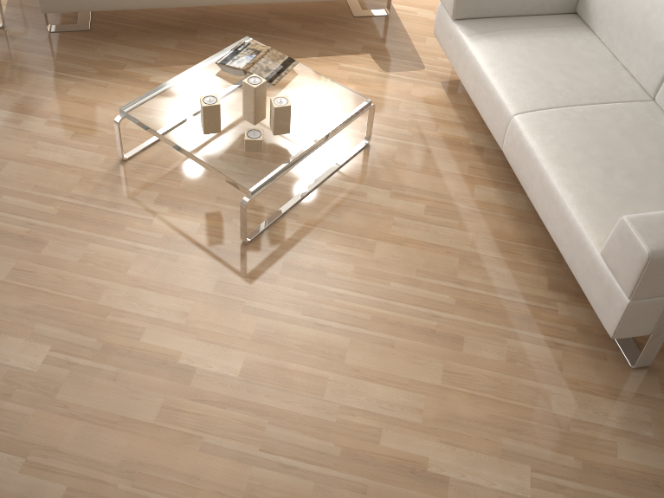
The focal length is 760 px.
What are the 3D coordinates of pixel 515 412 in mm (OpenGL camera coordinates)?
(563, -491, -2455)

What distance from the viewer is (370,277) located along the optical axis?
277 cm

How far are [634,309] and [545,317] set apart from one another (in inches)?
16.7

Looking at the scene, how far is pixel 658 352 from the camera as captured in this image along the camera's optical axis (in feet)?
8.66

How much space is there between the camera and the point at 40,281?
2.65 metres

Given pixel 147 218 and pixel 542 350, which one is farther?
pixel 147 218

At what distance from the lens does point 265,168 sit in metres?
2.74

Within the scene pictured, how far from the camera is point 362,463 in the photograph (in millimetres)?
2313

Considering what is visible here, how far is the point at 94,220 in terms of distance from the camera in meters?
2.85

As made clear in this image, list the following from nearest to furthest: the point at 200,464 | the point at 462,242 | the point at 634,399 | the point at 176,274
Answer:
1. the point at 200,464
2. the point at 634,399
3. the point at 176,274
4. the point at 462,242

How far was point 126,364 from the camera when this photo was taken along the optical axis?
247 cm

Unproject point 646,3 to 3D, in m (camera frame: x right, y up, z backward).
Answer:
(1.28, 0.99, -2.95)

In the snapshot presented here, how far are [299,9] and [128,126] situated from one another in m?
1.28

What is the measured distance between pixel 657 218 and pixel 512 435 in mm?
776

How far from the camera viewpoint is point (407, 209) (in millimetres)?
3008

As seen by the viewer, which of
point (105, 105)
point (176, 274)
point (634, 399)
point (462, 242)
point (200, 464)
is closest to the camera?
point (200, 464)

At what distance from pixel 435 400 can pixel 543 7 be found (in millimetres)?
1898

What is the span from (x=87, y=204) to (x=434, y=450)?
5.04 ft

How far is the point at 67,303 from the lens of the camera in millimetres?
2602

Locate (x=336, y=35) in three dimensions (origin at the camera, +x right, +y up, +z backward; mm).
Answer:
(22, 1097, -3819)

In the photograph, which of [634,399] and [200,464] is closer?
[200,464]

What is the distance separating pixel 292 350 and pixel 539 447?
802 millimetres
